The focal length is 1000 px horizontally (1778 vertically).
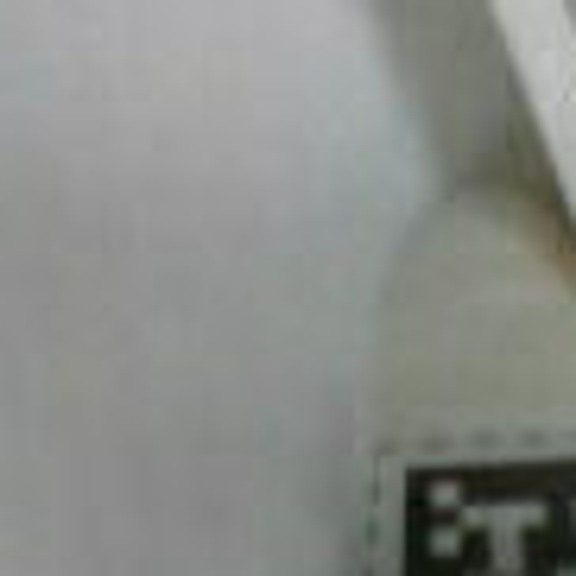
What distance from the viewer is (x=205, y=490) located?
6.00 inches

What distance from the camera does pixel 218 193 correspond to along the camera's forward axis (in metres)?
0.144

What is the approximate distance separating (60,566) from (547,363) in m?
0.085

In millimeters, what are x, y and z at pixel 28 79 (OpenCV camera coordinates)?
(-34, -15, 145)

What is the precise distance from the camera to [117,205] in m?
0.147

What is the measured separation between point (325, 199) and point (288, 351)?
14mm

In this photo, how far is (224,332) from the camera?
14.8cm

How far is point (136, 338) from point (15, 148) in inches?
0.83

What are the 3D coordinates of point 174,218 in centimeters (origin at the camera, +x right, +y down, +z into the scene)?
(-1.6, -0.5, 14.6)

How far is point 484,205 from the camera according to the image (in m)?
0.132

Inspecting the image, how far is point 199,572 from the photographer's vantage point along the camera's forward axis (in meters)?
0.155

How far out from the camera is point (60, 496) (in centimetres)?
15.6

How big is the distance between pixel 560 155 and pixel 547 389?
0.020m

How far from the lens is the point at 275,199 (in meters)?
0.143

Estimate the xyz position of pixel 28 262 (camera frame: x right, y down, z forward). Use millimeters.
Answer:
(-36, -2, 150)

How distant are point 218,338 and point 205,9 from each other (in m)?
0.026

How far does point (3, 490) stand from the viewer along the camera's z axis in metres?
0.157

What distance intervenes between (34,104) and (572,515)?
8.9cm
